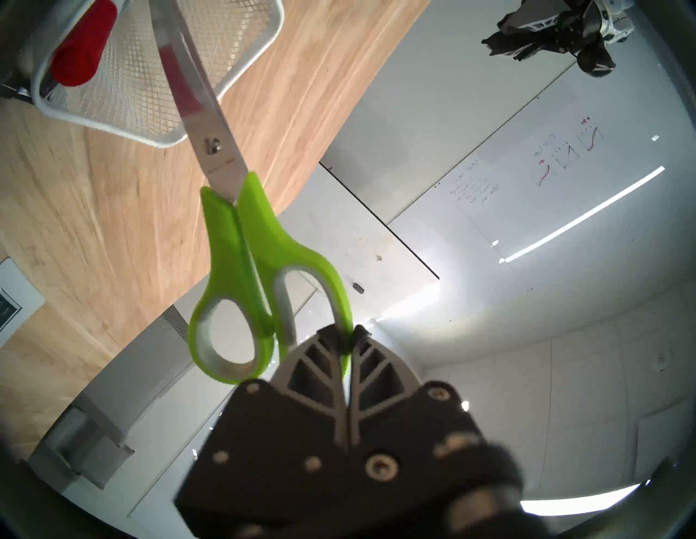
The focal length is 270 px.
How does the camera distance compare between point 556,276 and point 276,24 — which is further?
point 556,276

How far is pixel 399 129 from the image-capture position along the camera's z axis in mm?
1881

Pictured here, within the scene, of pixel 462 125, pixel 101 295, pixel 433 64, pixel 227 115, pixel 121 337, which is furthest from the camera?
pixel 462 125

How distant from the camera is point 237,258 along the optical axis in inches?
4.09

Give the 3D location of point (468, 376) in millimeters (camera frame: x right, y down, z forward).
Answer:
(1347, 1250, 2749)

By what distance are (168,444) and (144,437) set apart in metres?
0.188

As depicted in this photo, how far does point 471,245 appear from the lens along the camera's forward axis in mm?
2156

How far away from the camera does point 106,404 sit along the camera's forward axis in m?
0.629

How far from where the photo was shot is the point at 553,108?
1359mm

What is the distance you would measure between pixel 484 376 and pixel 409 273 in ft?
4.716

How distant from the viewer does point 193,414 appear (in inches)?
73.33

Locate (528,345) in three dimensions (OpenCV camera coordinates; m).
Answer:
(1.838, 0.830, 2.427)

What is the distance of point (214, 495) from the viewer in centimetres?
4.3

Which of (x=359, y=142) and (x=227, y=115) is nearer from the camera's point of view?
(x=227, y=115)

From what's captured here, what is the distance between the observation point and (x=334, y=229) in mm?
2380

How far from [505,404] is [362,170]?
241.9 centimetres

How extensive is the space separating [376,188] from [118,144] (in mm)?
2160

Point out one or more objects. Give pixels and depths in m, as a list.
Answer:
- scissors [240,241]: 0.103 m
